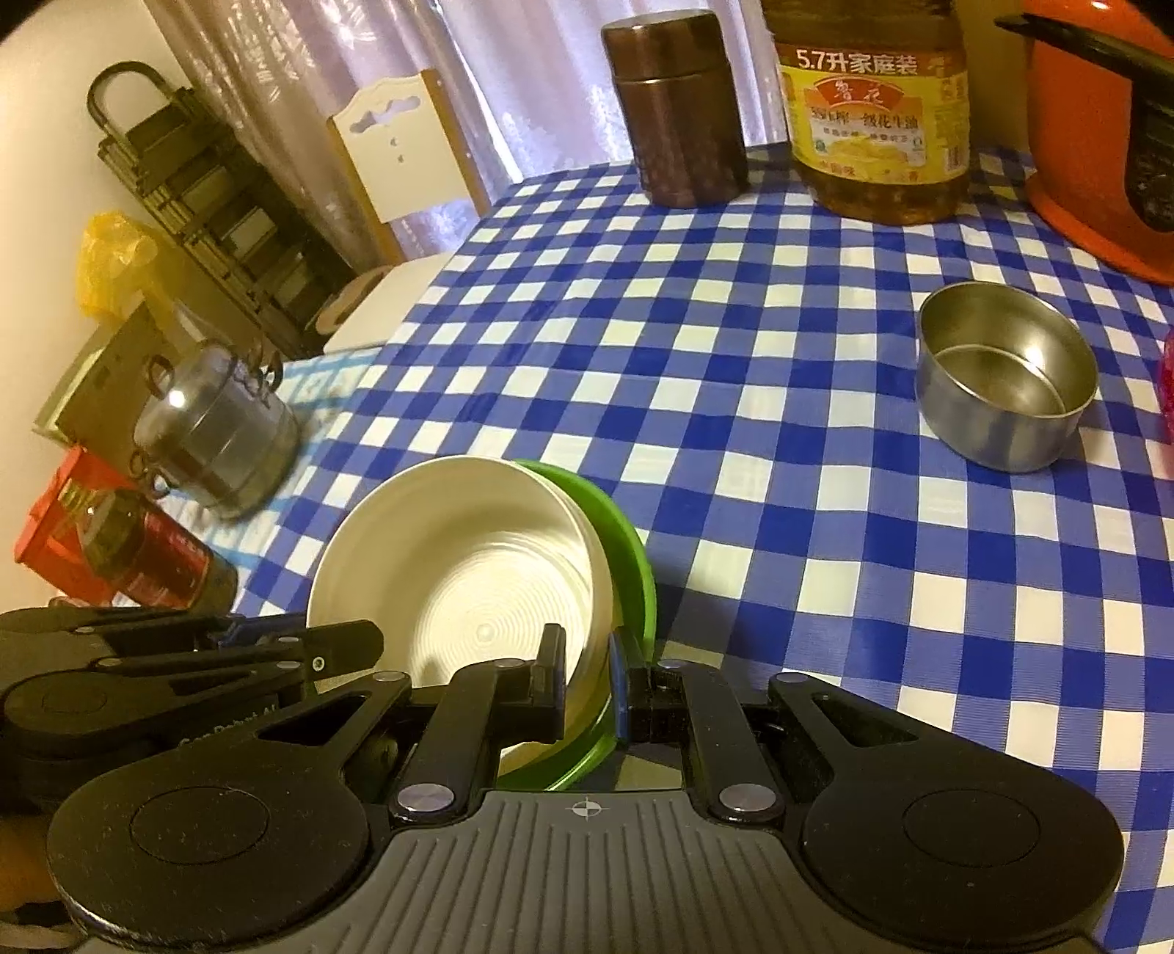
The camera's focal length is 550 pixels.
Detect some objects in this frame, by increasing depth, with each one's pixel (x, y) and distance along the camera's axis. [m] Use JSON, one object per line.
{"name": "green bowl", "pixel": [566, 762], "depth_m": 0.152}
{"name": "stainless steel bowl", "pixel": [1005, 379], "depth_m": 0.259}
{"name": "brown thermos", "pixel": [672, 73], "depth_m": 0.363}
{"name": "glass sauce bottle", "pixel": [128, 541], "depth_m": 0.599}
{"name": "metal pot", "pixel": [216, 428], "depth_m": 0.766}
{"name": "white chair", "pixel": [403, 147], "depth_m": 1.138}

